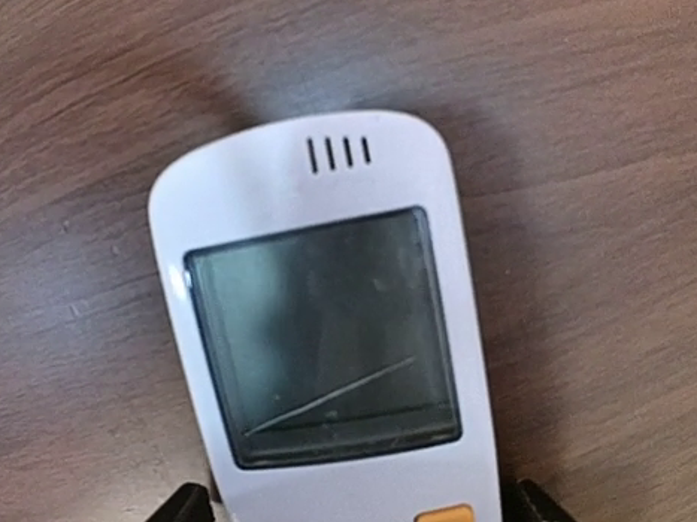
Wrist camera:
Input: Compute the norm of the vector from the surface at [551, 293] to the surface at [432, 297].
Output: 32 millimetres
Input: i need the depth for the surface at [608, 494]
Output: 93 millimetres
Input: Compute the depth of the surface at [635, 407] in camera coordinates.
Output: 90 millimetres
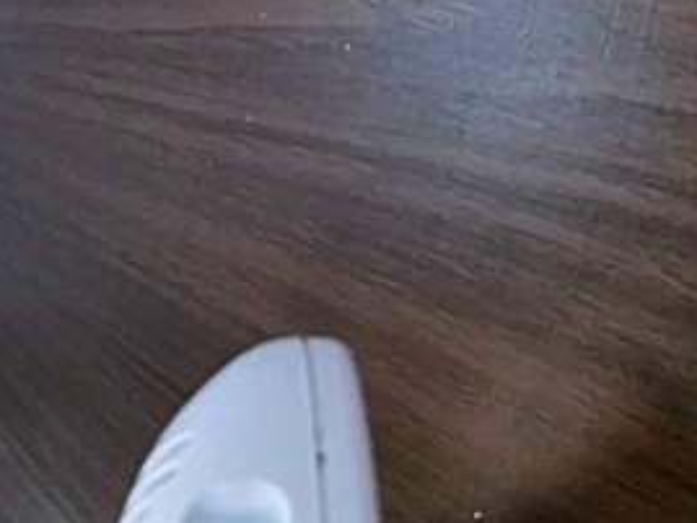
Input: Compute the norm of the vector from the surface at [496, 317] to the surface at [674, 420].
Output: 35 millimetres
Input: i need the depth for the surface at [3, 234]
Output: 261 millimetres
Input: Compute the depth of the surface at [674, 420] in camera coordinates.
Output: 121 millimetres
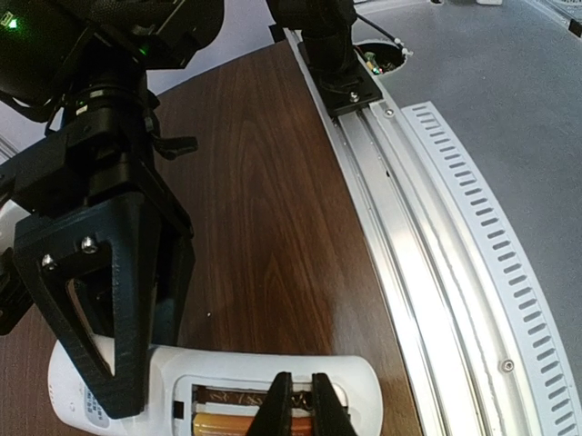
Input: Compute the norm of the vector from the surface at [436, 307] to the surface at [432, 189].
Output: 108 millimetres
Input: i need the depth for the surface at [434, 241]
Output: 241 millimetres
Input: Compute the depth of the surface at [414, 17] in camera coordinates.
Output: 409 millimetres
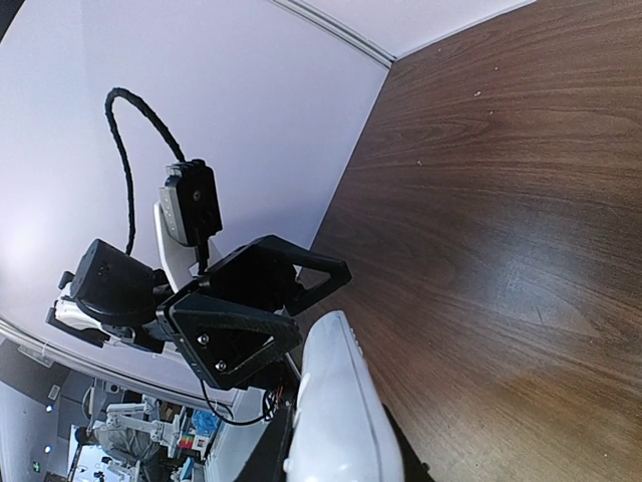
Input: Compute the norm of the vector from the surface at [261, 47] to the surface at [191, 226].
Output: 663 millimetres
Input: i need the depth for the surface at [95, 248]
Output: 231 millimetres
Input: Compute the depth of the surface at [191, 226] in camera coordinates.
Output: 211 millimetres
